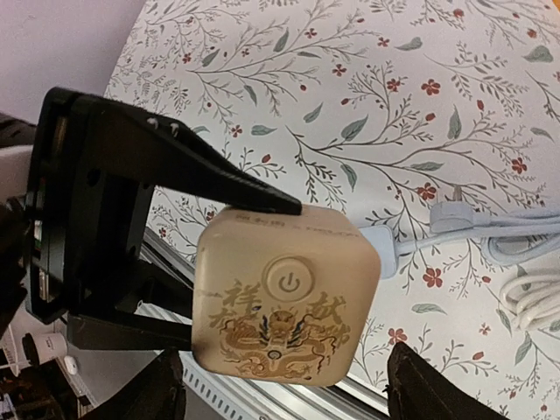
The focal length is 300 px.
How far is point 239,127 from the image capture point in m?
0.33

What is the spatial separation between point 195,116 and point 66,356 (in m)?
0.68

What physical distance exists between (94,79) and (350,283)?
0.66 meters

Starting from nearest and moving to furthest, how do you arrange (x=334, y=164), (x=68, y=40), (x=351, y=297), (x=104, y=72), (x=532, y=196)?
(x=351, y=297) < (x=532, y=196) < (x=334, y=164) < (x=68, y=40) < (x=104, y=72)

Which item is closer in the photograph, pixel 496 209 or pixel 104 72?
pixel 496 209

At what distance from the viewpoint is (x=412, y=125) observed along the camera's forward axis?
0.791ft

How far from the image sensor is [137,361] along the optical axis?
0.41 m

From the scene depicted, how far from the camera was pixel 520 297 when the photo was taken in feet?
0.62

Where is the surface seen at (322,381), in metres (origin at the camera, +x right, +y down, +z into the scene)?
(0.014, 0.060, 0.091)

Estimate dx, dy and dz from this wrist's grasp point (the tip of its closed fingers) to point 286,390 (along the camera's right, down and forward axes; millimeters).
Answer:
(5, 148, 195)

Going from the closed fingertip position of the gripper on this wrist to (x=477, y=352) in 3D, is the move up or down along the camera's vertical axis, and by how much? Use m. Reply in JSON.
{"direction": "down", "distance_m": 0.074}

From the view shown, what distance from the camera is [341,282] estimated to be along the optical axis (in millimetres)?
83

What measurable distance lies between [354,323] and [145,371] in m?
0.07

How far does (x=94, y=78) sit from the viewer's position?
1.643 ft

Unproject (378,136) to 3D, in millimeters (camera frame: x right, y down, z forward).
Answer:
(88, -65, 256)

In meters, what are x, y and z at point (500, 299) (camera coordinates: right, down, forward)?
(0.184, 0.077, 0.197)

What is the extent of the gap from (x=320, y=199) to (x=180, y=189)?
19.9 centimetres

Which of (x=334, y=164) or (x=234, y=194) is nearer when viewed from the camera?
(x=234, y=194)

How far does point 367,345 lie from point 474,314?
10.2 cm

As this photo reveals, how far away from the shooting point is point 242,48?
33.5cm

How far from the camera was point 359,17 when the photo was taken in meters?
0.27

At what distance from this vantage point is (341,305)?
0.278 ft

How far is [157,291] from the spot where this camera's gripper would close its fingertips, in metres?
0.08

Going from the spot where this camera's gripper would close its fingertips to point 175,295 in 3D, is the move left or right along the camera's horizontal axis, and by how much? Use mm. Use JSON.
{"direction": "left", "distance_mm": 54}

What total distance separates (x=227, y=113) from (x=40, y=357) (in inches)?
28.67

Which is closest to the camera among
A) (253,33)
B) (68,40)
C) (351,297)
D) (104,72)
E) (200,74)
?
(351,297)

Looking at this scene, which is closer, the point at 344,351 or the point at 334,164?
the point at 344,351
